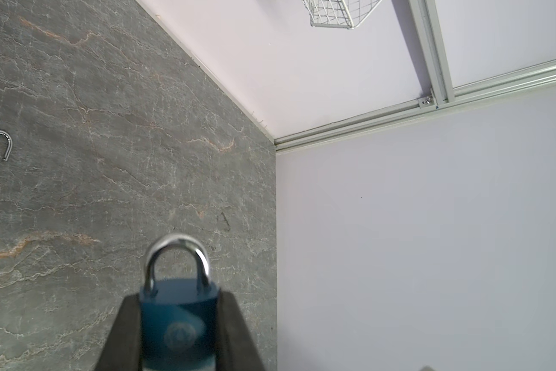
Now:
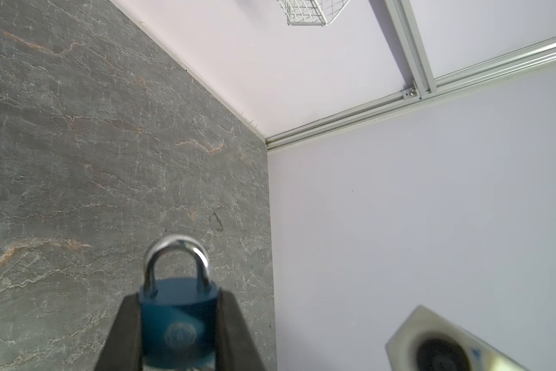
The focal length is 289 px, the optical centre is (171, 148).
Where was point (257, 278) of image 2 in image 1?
[262, 280]
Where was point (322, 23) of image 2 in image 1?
[348, 26]
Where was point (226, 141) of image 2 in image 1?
[236, 140]
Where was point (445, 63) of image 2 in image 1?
[465, 73]
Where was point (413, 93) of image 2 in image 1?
[430, 102]
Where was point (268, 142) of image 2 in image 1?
[277, 143]
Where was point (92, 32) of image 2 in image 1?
[108, 23]
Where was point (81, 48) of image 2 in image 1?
[97, 39]
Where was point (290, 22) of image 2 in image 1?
[313, 23]
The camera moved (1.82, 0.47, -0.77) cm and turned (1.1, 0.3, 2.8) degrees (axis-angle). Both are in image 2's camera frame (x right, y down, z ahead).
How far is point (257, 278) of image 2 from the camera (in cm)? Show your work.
Same point in image 1: (262, 280)
Lens distortion: small, but non-square pixels can throw off triangulation
Depth ≈ 65.2 cm
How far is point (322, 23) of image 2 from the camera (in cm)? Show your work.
Same point in image 1: (348, 26)
Lens distortion: small, but non-square pixels can throw off triangulation
Depth ≈ 38.6 cm
